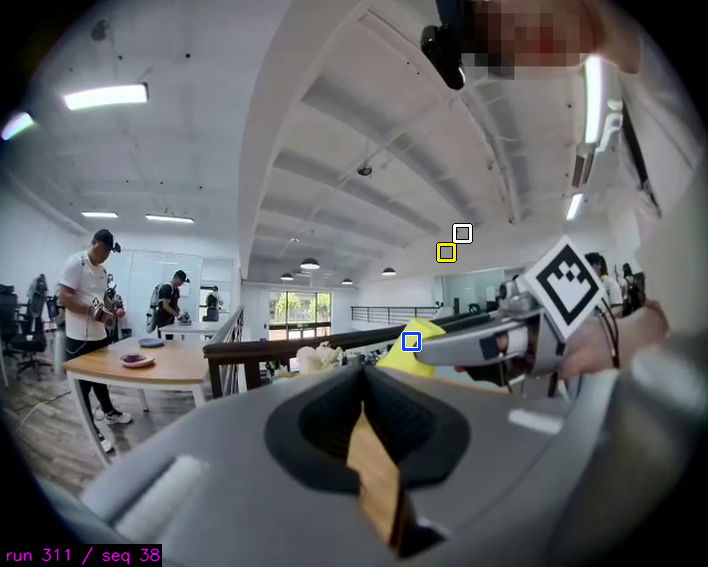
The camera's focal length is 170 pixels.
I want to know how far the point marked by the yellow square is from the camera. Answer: 553 centimeters
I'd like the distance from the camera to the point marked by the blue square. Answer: 18 centimeters
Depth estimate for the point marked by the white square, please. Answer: 514 centimeters
